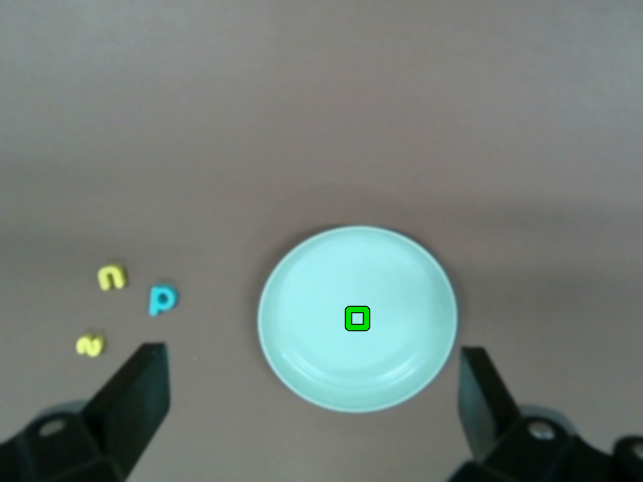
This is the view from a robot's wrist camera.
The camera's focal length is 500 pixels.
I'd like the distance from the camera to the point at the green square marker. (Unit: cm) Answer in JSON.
{"estimate_cm": 51.3}
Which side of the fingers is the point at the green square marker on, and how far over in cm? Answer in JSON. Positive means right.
{"right_cm": 2.1}
